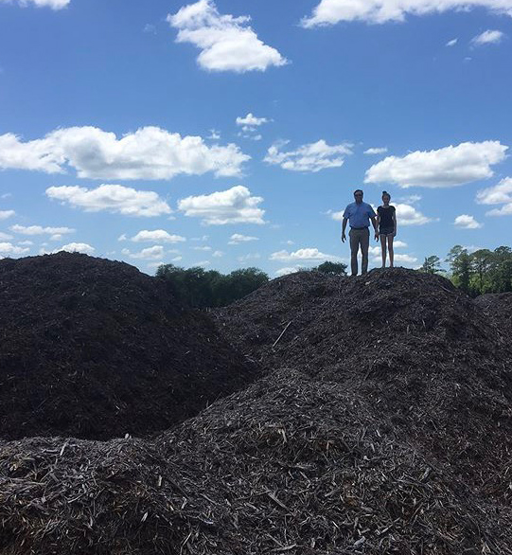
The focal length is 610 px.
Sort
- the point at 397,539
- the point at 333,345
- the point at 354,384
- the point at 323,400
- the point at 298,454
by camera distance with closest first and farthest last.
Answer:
the point at 397,539, the point at 298,454, the point at 323,400, the point at 354,384, the point at 333,345

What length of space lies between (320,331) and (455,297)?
2058 mm

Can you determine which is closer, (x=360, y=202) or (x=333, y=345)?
(x=333, y=345)

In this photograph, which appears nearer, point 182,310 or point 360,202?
point 182,310

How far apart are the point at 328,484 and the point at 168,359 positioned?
398 centimetres

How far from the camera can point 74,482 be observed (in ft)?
10.2

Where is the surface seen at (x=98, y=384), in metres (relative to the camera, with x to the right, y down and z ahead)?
(-1.59, 1.10, 6.24)

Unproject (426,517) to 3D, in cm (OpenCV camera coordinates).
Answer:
(95, 133, 330)

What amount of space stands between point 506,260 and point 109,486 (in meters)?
15.5

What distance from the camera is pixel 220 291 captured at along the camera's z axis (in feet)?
42.4

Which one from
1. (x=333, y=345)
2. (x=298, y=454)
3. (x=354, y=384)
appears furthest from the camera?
(x=333, y=345)

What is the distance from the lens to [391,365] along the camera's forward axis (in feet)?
21.7

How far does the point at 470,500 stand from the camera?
150 inches

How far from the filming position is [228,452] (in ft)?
13.1

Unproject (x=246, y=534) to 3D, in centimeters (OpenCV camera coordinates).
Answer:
(-5, 135, 316)

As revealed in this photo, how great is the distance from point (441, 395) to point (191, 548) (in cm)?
380

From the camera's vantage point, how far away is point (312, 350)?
26.0ft

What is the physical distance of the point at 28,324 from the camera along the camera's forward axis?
7.06 m

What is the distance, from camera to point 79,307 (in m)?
7.52

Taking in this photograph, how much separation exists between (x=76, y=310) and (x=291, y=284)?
4.93 metres

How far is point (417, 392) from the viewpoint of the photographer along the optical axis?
6.14 metres

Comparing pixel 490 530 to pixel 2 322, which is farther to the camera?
pixel 2 322

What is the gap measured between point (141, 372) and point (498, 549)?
435cm
